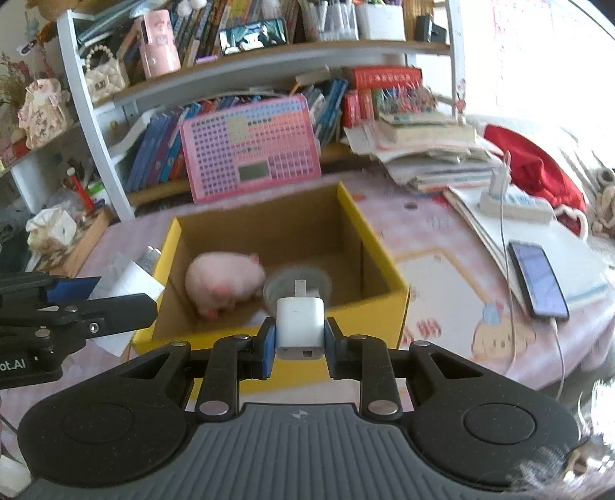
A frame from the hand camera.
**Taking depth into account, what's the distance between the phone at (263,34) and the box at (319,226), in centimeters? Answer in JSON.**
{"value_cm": 48.3}

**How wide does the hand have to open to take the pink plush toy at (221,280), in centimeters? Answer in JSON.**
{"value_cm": 7.2}

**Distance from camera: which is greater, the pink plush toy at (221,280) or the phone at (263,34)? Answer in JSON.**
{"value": "phone"}

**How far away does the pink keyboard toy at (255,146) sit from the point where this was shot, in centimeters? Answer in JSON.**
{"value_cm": 66.0}

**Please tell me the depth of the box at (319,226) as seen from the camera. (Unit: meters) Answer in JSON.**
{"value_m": 0.426}

